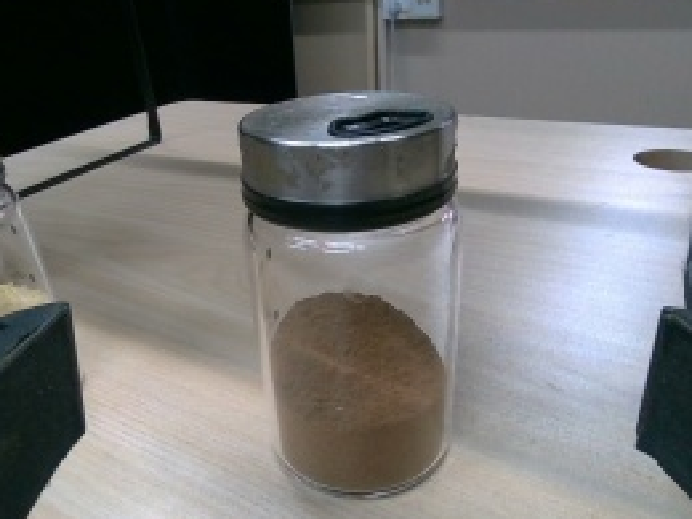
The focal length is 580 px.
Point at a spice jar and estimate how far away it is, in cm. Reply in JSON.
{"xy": [347, 155], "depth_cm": 12.6}
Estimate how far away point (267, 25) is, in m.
1.462
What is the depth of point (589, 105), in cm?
151.3
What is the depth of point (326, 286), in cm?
14.2
